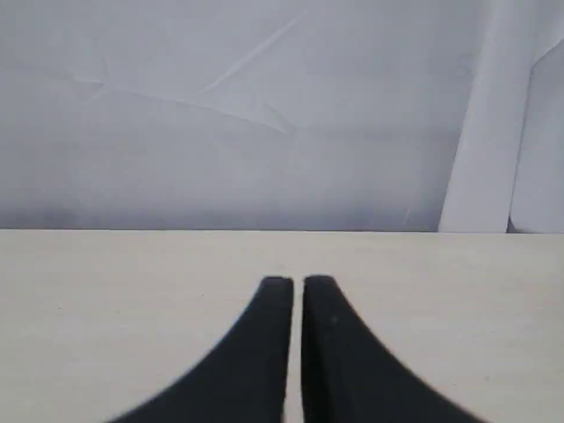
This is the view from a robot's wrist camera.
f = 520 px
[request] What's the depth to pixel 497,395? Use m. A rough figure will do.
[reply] Depth: 0.42 m.
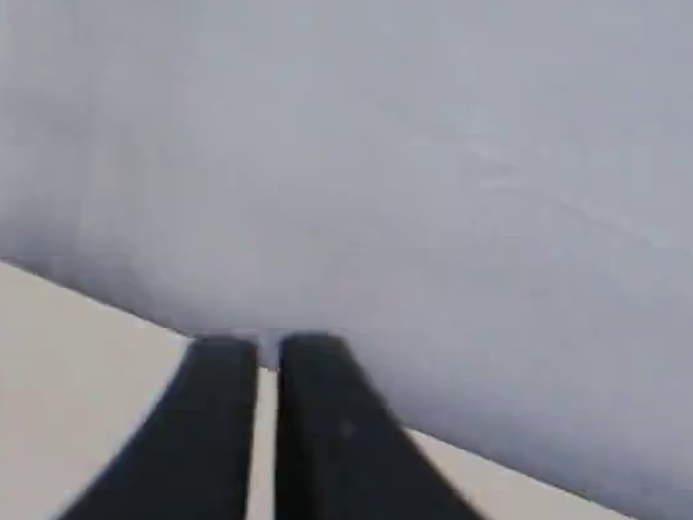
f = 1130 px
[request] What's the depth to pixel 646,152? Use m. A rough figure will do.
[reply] Depth: 0.66 m.
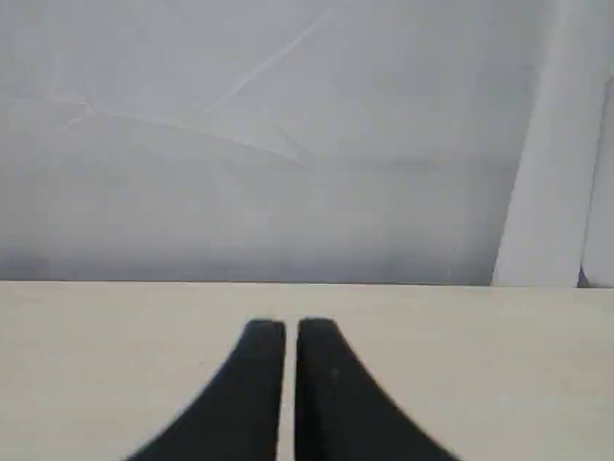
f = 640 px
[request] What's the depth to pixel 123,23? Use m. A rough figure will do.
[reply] Depth: 0.62 m.
